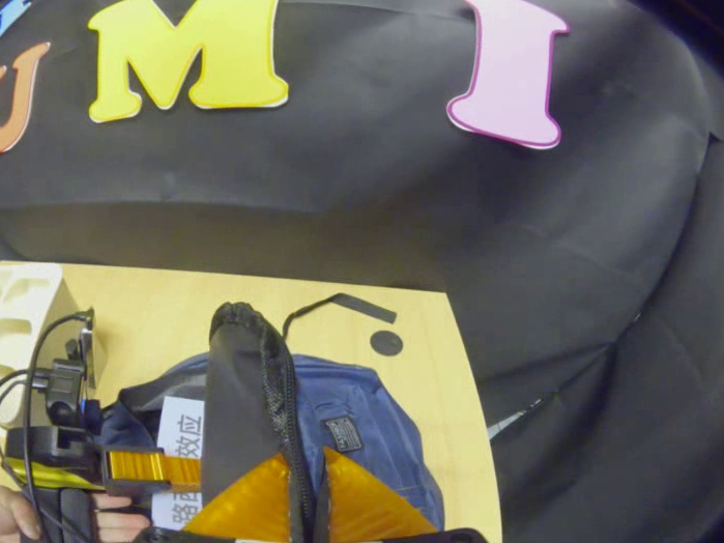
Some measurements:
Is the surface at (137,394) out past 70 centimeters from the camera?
no
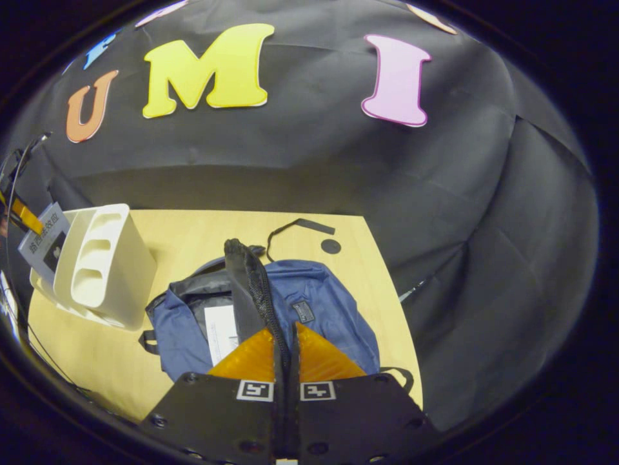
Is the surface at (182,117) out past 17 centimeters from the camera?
yes
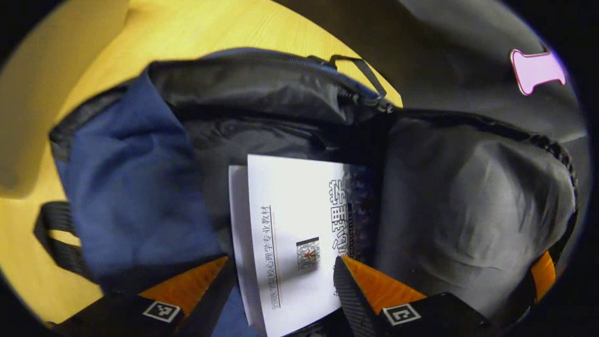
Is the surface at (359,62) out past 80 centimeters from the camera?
no
